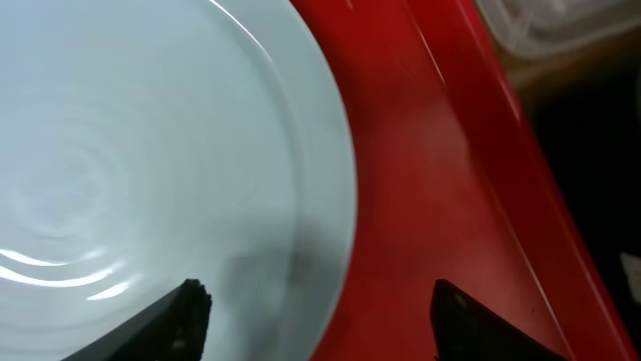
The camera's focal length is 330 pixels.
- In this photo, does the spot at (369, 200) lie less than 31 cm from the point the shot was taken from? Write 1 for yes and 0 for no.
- 1
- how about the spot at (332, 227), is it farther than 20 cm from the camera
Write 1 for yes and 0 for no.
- 0
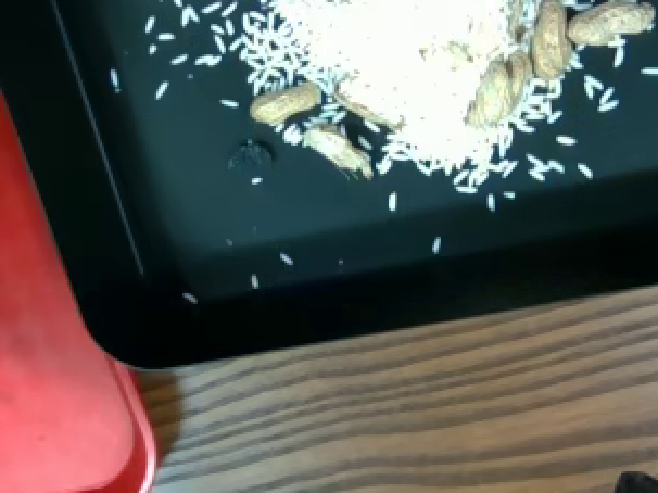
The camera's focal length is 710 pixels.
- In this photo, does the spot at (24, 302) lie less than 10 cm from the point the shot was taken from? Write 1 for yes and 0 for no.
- 0
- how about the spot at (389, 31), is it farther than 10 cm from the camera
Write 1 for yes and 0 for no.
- 1
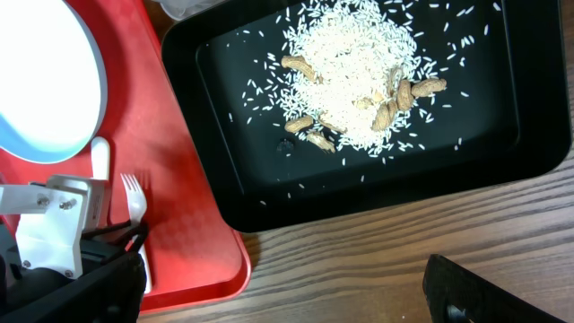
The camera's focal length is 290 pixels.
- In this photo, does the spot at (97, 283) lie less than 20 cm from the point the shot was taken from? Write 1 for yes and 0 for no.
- 1
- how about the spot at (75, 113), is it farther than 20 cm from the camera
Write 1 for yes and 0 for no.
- 1
